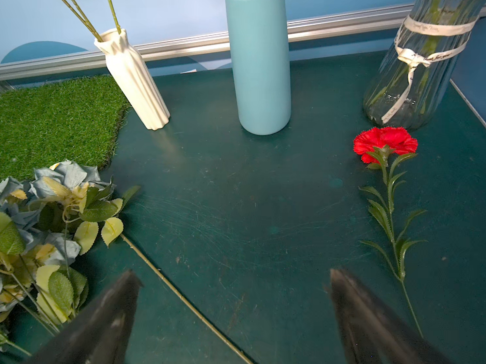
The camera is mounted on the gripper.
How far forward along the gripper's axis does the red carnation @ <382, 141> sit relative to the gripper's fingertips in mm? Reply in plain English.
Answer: Roughly 230 millimetres.
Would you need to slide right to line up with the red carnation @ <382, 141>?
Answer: Yes.
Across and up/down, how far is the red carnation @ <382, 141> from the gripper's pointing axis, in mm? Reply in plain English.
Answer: It's 215 millimetres right and 30 millimetres down in the gripper's frame.
